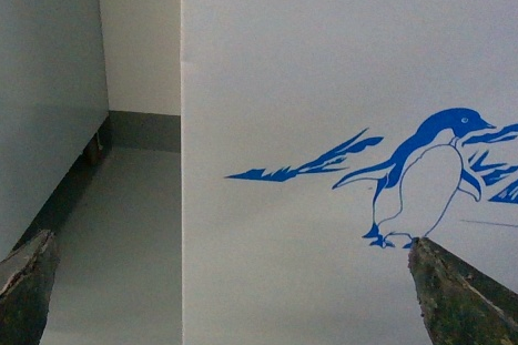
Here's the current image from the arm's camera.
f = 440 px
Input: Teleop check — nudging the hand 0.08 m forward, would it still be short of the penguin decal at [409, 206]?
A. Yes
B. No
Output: A.
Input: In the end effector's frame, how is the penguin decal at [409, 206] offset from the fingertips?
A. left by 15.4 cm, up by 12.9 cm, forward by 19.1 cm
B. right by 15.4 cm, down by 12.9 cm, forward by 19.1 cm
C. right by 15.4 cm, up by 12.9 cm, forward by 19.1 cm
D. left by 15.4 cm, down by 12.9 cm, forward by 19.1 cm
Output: B.
